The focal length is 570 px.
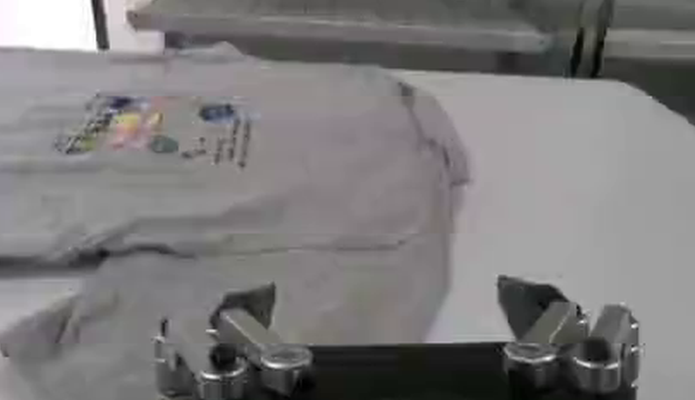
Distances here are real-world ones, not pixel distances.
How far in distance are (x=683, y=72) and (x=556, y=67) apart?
25.54 inches

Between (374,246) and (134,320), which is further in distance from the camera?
(374,246)

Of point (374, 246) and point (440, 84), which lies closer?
point (374, 246)

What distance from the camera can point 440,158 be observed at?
47.5 centimetres

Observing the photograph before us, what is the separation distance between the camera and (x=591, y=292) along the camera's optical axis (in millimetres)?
325

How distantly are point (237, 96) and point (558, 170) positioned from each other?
0.32 metres

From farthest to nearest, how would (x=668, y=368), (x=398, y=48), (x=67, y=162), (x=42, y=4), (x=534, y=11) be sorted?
(x=42, y=4) → (x=398, y=48) → (x=534, y=11) → (x=67, y=162) → (x=668, y=368)

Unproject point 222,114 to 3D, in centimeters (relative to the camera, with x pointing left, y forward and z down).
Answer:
(11.7, 53.6, -8.1)

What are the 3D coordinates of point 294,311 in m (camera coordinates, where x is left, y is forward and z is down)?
(0.027, 0.301, 0.058)

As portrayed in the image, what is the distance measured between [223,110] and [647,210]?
0.38 metres

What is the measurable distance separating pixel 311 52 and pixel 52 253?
130.1 cm

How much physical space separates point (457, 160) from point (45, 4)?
5.743ft

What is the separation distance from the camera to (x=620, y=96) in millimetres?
656

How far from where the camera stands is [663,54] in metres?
1.24

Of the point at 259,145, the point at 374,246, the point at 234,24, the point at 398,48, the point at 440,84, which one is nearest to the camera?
the point at 374,246

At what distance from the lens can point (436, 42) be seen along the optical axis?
3.944 feet

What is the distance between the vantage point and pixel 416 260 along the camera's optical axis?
344 millimetres

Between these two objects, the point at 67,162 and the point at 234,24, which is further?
the point at 234,24

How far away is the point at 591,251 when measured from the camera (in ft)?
1.19

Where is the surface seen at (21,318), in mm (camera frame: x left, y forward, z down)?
(162, 293, 59)

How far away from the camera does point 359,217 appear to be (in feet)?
1.27

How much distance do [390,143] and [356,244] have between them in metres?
0.17

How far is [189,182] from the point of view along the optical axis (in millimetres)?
419
